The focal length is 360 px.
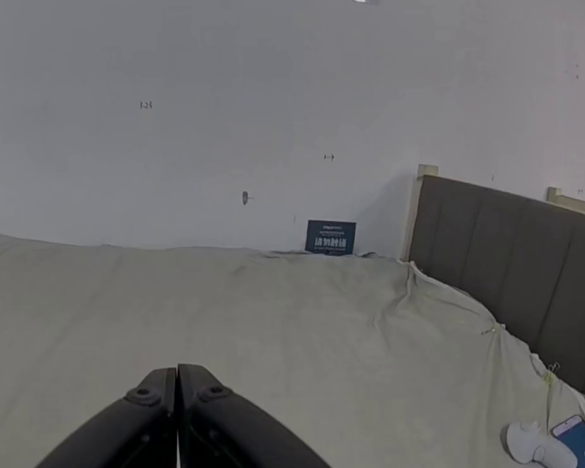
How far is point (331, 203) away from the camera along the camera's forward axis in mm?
1242

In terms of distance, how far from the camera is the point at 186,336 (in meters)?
0.610

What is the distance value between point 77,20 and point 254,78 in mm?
633

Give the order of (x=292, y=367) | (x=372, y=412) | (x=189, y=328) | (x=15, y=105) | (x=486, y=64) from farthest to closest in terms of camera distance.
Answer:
(x=486, y=64), (x=15, y=105), (x=189, y=328), (x=292, y=367), (x=372, y=412)

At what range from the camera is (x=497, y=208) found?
2.690 ft

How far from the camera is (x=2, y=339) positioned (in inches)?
17.60

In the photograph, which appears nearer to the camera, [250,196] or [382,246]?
[250,196]

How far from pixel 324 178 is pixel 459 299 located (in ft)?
1.950

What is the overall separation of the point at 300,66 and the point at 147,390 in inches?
46.45

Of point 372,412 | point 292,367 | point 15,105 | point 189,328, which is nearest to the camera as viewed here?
point 372,412

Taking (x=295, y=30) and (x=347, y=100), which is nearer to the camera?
(x=295, y=30)

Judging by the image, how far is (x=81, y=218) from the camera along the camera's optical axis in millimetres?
1056

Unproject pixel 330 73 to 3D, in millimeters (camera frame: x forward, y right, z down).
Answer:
(1134, 149, -523)

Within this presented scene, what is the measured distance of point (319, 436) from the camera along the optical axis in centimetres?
43.9

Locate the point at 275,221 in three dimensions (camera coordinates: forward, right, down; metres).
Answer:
(1.212, -0.056, -0.041)

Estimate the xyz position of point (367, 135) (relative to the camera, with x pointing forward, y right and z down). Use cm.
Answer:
(121.3, 27.0, -33.1)

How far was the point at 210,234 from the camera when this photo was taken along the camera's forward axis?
46.15 inches

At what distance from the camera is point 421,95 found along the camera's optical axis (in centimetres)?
122.5

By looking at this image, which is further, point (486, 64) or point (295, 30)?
point (486, 64)

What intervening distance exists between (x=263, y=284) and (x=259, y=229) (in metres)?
0.351

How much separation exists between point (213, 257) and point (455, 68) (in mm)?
1134

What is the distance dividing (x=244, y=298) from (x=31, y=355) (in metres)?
0.465

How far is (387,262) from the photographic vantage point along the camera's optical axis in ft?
3.752
